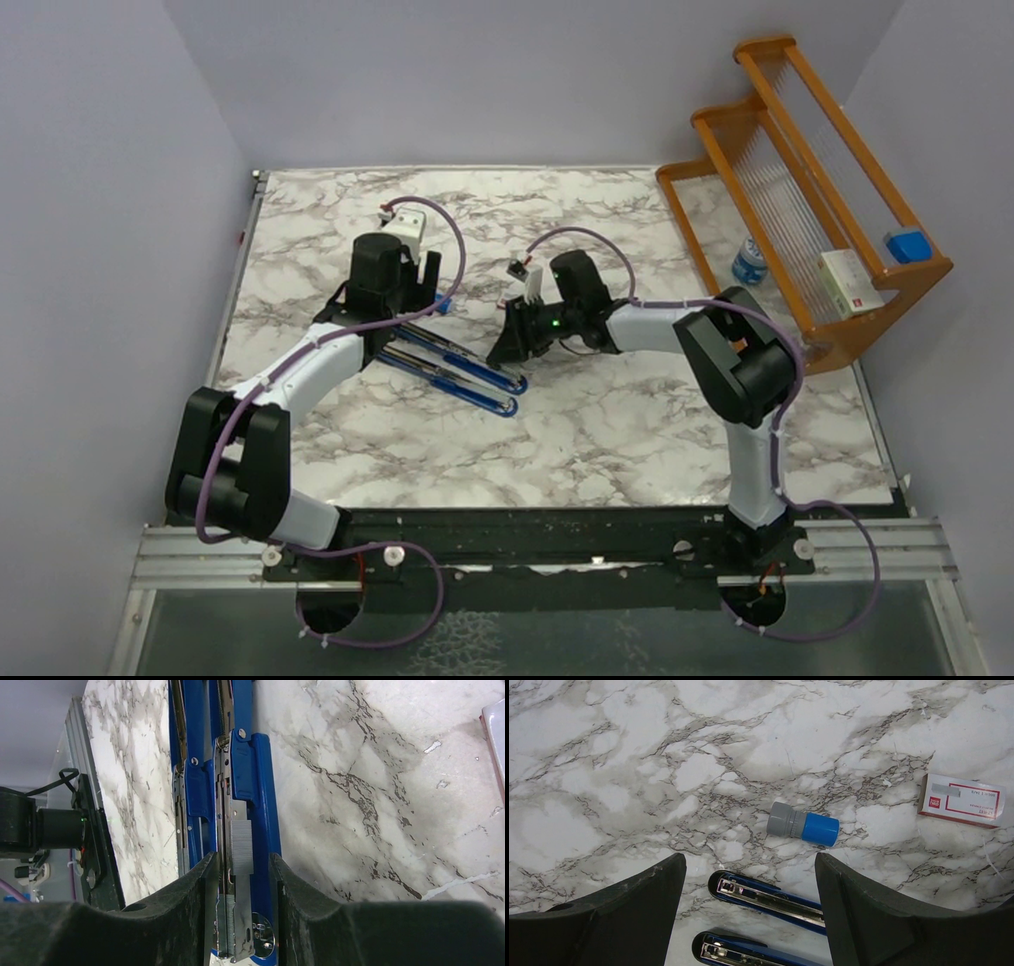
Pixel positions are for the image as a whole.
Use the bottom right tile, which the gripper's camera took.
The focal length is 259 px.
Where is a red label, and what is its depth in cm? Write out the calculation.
Pixel: (961, 799)
Opposite edges: (957, 821), (966, 780)
Size in pixels = sqrt((966 - 957)**2 + (821 - 780)**2) = 42 px
Physical size ~ 4.0 cm
Depth = focal length * physical size / size in pixels = 259 * 4.0 / 42 = 24.7 cm
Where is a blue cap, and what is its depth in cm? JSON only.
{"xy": [803, 824], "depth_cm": 24.0}
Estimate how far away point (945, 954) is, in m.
0.051
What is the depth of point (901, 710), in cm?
27.1
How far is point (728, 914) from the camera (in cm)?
25.9
